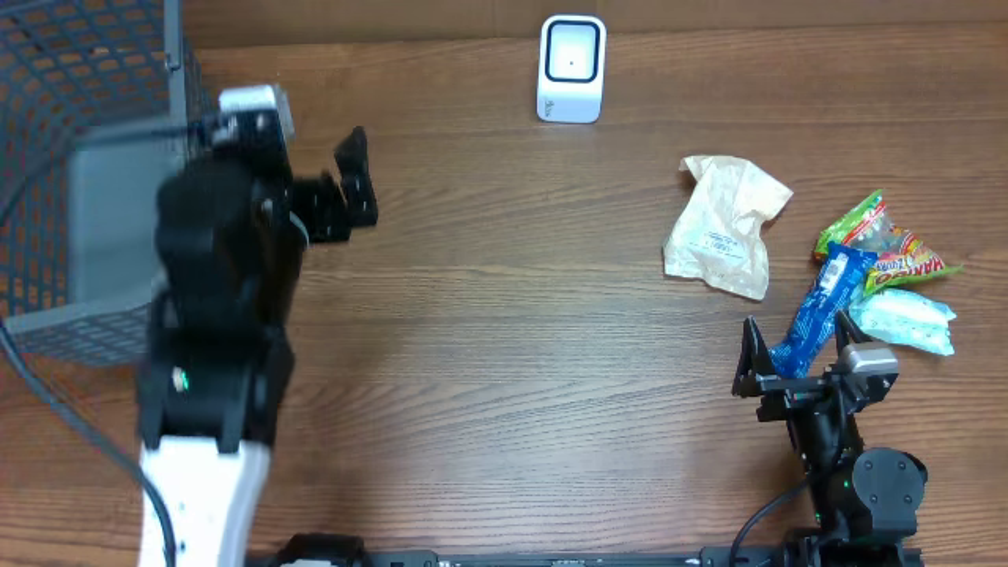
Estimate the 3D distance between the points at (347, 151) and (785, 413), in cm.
47.9
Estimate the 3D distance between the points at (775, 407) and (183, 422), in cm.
51.7
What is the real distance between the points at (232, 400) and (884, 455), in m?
0.51
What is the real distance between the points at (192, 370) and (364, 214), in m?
0.20
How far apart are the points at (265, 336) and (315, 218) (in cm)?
12.5
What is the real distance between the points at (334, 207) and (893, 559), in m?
0.56
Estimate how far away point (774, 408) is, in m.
0.69
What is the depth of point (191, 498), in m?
0.42
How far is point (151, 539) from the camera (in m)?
0.42
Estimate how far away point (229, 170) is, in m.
0.46
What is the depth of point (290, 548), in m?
0.69
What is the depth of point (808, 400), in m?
0.67
